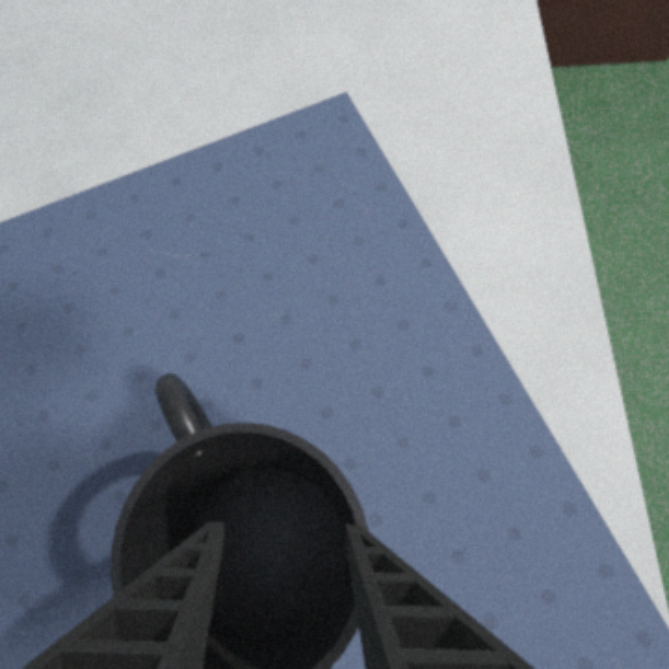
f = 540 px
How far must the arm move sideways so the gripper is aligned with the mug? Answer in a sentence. In the left-right direction, the mug is displaced from the claw by 1.0 cm left.
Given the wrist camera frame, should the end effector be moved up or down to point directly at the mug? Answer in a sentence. Judging by the wrist camera, the tool tip reaches alignment with the mug by moving down.
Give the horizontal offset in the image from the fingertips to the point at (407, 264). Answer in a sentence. The lateral shift required before the jaws line up with the point at (407, 264) is 6.5 cm right.
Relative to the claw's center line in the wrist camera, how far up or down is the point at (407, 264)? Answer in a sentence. The gripper's vertical error to the point at (407, 264), expressed in its own frame, is 6.8 cm up.
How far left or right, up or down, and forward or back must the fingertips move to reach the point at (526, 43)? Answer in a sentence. Getting the fingertips onto the point at (526, 43) requires moving 14.9 cm right, 20.3 cm up and 23.1 cm forward.
